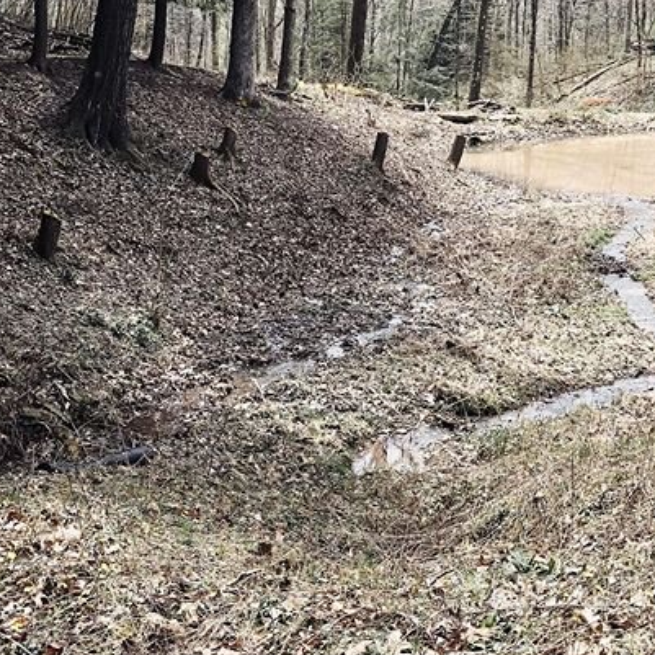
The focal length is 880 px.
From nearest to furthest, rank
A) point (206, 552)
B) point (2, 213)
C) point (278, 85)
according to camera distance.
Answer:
1. point (206, 552)
2. point (2, 213)
3. point (278, 85)

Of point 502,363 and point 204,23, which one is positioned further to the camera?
point 204,23

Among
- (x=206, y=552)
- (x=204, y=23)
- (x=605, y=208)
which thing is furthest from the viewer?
(x=204, y=23)

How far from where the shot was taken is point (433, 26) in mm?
40554

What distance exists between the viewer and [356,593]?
5.68m

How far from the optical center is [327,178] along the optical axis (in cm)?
1749

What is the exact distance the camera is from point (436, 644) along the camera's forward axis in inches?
193

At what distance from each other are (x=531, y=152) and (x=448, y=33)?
15532 mm

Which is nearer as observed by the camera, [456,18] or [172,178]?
[172,178]

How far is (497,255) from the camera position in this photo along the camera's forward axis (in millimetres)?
15469

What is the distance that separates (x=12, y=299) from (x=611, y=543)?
700 cm

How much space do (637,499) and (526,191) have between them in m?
14.6

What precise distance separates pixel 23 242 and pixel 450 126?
18515 mm

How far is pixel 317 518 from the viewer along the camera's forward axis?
7.23 m

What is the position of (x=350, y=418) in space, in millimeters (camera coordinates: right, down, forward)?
(233, 947, 9132)

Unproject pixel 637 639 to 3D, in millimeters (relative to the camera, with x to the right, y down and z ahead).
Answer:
(1593, 1605, 4569)

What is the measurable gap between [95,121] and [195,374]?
6090mm

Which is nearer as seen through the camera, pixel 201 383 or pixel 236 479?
pixel 236 479

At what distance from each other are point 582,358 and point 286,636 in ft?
23.2

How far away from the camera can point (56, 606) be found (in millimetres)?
5160

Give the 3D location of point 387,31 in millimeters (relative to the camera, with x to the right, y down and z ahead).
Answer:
(3271, -16148, 49223)

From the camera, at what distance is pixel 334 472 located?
814cm

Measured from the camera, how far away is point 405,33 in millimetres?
43412
